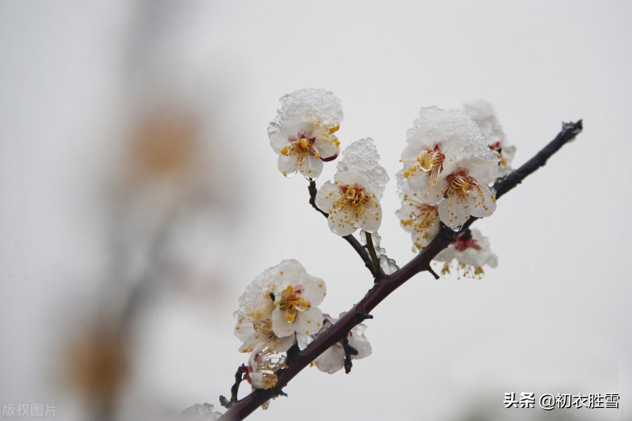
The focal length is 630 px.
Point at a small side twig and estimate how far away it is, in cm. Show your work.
Location: (347, 237)
Endpoints: (307, 187), (376, 275)
Size in pixels = √((376 - 307)² + (275 - 187)²) = 112 px
Physical size ≈ 3.8 cm
Distance = focal length × physical size / size in pixels = 630 × 3.8 / 112 = 21.4 cm
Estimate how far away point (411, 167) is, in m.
0.213
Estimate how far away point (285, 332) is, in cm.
20.1
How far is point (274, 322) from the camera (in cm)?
20.2
